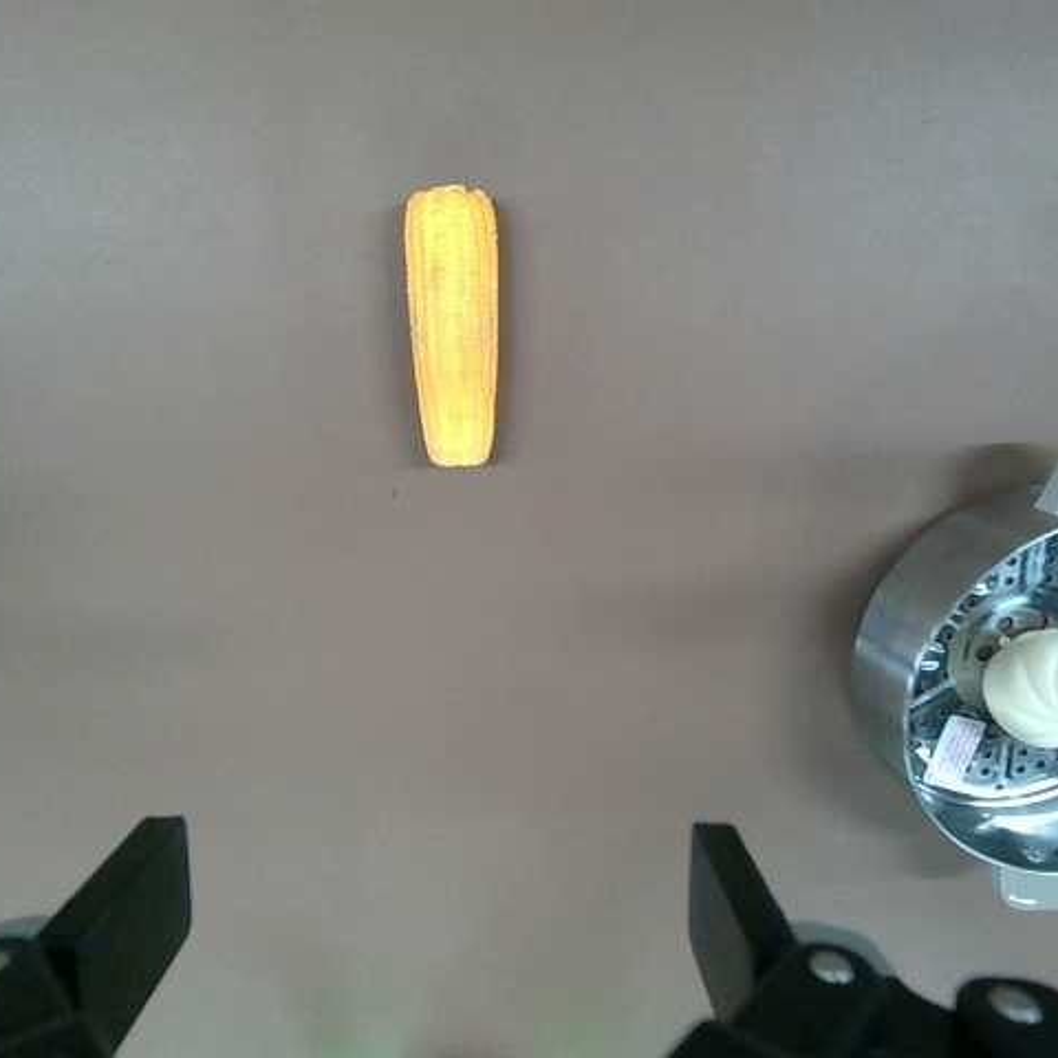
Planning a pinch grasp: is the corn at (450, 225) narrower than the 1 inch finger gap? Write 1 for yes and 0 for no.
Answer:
0
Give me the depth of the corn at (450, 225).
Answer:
I'd say 0.454 metres.
